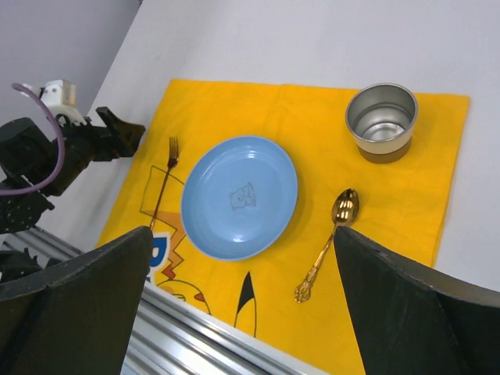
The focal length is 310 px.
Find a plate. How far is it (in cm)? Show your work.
Location: (238, 199)
Edge pixels: (239, 137), (239, 259)
Size in the image = 259 - 137 = 122 px
Actual size: about 19.6 cm
Depth = focal length * actual size / size in the image = 310 * 19.6 / 122 = 49.8 cm
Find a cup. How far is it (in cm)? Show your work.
Location: (380, 113)
Edge pixels: (382, 83), (382, 162)
Size in the image = 162 - 83 = 79 px
Actual size: about 9.8 cm
Depth = focal length * actual size / size in the image = 310 * 9.8 / 79 = 38.5 cm
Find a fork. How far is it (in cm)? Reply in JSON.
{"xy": [174, 144], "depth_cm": 58.8}
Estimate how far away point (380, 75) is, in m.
0.45
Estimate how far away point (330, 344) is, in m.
0.37
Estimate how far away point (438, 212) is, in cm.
36.1
